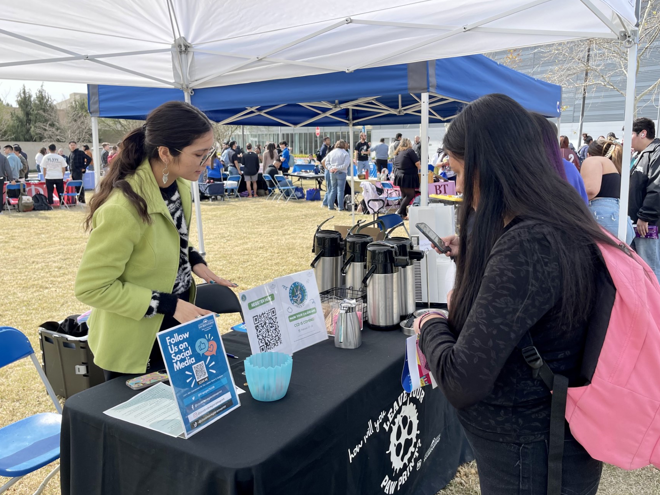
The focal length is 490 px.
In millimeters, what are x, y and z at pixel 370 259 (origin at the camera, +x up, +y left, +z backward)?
(-46, -158, -1901)

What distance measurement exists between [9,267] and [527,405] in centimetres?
697

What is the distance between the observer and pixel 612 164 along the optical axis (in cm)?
398

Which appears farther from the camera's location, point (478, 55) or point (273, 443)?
point (478, 55)

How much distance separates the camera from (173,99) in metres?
4.52

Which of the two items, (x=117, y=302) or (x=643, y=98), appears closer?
(x=117, y=302)

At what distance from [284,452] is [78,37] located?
3.33 metres

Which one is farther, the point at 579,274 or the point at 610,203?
the point at 610,203

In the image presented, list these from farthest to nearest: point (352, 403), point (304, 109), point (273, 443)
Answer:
point (304, 109) → point (352, 403) → point (273, 443)

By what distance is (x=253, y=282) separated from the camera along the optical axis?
5433mm

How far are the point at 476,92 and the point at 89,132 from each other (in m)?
34.9

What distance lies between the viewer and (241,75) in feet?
12.4

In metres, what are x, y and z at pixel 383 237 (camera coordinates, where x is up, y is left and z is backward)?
(0.06, -0.32, -2.95)

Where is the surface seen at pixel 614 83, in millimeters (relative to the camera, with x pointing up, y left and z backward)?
(7385, -12822, -21728)

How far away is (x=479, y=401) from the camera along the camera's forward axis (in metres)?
1.02

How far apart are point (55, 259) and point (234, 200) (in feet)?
22.7

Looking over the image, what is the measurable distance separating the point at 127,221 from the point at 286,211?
960 centimetres

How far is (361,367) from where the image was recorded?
1620mm

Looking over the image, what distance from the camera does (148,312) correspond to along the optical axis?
1.54 m

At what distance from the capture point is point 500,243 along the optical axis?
92 centimetres

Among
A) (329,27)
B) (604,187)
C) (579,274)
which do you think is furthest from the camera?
(604,187)

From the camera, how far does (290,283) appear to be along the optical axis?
1.71 metres

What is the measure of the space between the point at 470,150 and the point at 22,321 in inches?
180
